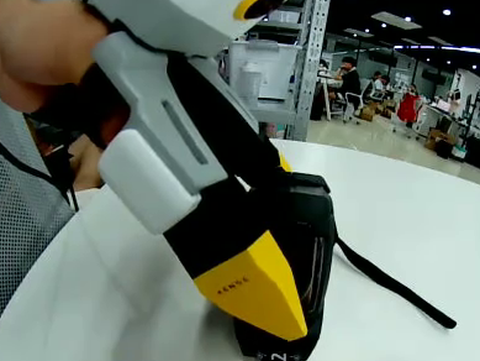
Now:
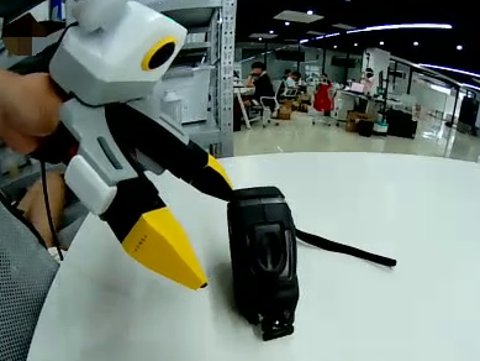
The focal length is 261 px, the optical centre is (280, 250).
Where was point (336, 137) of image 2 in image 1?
[413, 151]
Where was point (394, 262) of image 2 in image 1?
[453, 324]
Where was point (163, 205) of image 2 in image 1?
moved
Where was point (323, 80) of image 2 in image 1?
[411, 91]
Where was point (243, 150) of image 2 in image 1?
[317, 139]
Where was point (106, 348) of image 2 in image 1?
[78, 326]
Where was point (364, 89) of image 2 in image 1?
[450, 109]
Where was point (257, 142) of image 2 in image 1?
[333, 136]
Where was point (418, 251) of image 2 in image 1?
[479, 311]
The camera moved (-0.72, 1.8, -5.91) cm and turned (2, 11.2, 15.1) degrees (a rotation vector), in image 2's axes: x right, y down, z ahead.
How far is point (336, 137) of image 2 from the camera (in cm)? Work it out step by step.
Match in image 1: (413, 151)
Lens distortion: too large to triangulate
Depth by eye ~ 371.5 cm
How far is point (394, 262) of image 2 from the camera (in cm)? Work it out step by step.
Match in image 1: (453, 324)
Lens distortion: too large to triangulate
Depth by eye ~ 25.7 cm
